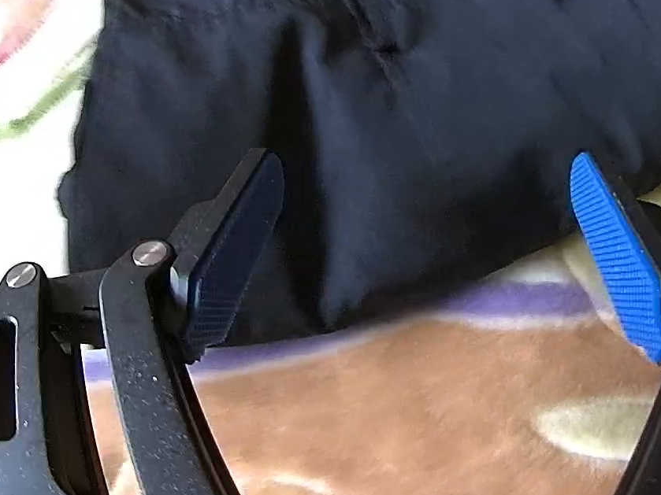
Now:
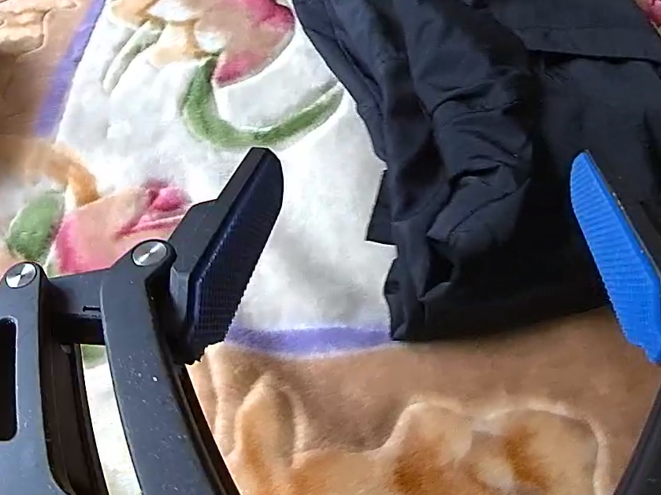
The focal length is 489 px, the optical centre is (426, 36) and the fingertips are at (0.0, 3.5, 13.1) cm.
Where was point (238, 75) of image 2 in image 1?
[6, 57]
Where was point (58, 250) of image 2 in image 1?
out of view
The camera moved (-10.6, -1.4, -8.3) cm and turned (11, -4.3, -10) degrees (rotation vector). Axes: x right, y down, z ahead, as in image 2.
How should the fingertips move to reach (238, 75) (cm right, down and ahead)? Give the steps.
Match in image 1: (6, 57)
Lens distortion: too large to triangulate
Estimated depth ~ 30.3 cm
Right of the camera ~ -12.3 cm
Down from the camera ~ 2.6 cm
Offset = (right, down, depth) - fingertips = (-12.3, 2.6, 30.3) - (0.0, 3.5, 13.1) = (-12.3, -0.9, 17.2) cm
Between the fingers? no
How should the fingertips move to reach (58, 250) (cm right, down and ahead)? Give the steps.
Match in image 1: out of view, so can't triangulate
Estimated depth ~ 17.3 cm
Right of the camera ~ -18.2 cm
Down from the camera ~ 10.6 cm
Offset = (right, down, depth) - fingertips = (-18.2, 10.6, 17.3) - (0.0, 3.5, 13.1) = (-18.2, 7.1, 4.2) cm
Between the fingers? no
